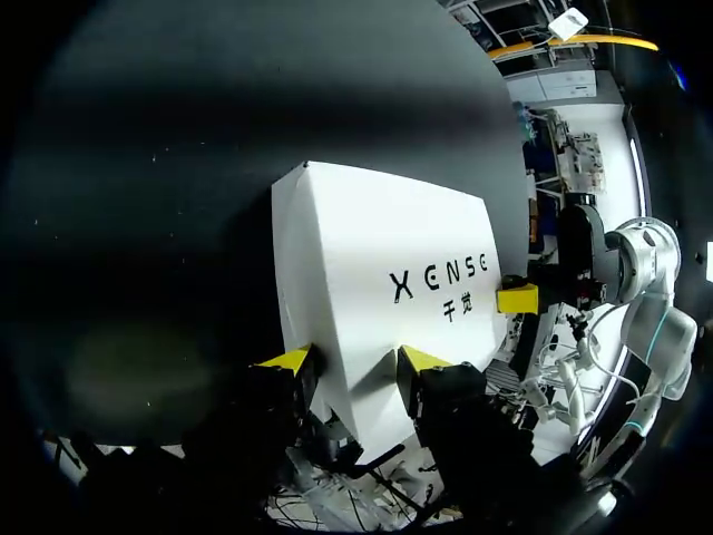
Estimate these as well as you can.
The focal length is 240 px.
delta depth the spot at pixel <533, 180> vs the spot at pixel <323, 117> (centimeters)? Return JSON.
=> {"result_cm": 274.3}
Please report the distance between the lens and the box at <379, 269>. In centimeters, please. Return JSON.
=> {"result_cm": 11.4}
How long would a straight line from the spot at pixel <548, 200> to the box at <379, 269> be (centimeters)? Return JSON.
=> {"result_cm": 456.8}
